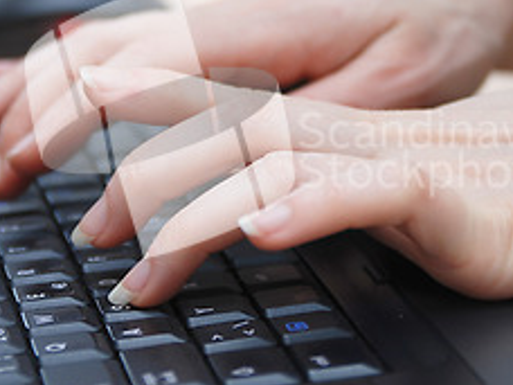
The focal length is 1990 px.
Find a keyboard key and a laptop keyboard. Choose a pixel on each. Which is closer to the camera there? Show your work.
Keyboard key: at (167, 372), depth ~ 41.1 cm
Laptop keyboard: at (50, 293), depth ~ 45.2 cm
Depths: 41.1 < 45.2
Answer: keyboard key
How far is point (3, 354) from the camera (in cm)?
42.0
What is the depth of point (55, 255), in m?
0.477
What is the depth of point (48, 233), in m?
0.495
